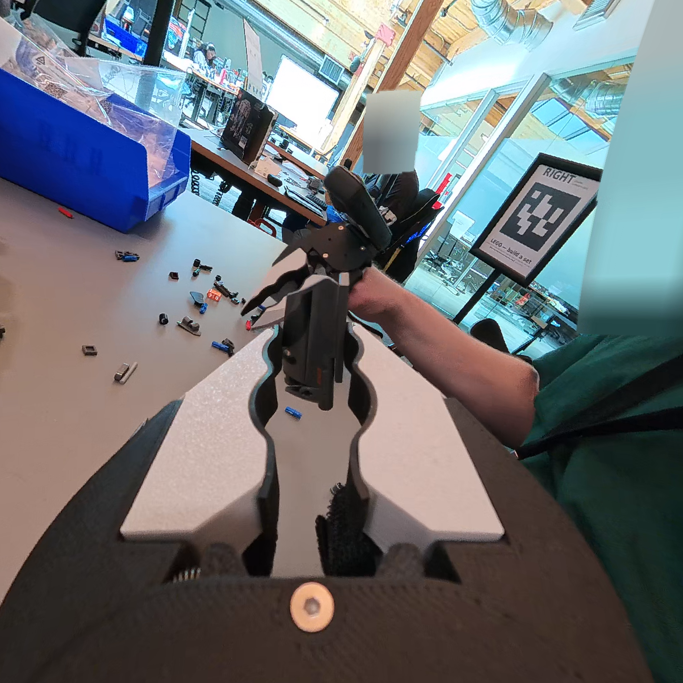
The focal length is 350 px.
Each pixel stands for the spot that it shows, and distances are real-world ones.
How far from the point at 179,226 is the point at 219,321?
235 mm

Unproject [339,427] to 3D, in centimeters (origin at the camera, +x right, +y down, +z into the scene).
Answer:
(-0.5, 8.4, 33.2)

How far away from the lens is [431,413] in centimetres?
9.0

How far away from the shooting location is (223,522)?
0.06m

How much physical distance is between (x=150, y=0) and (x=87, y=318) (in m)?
7.00

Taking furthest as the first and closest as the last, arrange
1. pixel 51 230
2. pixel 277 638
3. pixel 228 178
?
1. pixel 228 178
2. pixel 51 230
3. pixel 277 638

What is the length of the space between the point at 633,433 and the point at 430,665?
313 mm

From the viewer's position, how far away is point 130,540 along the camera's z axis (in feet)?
0.19

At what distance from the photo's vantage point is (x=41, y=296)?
10.07 inches

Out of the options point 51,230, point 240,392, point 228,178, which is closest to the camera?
point 240,392

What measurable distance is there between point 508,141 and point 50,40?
179.94 inches

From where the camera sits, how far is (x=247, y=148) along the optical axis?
1.74 m

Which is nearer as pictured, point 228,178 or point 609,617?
point 609,617

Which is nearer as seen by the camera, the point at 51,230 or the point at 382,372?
the point at 382,372

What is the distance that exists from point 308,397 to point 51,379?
0.18 metres

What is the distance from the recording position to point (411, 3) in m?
5.25

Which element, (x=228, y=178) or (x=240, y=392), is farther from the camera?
(x=228, y=178)

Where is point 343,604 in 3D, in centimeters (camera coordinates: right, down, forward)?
(0.0, 3.7, 4.7)

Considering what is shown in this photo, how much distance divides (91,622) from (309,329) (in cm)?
9.7

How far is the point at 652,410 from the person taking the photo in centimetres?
28.0

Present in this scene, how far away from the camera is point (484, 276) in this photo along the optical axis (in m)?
4.15

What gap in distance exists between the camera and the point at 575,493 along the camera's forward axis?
26.6 cm

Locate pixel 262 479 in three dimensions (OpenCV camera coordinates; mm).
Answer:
(-17, 29, 69)
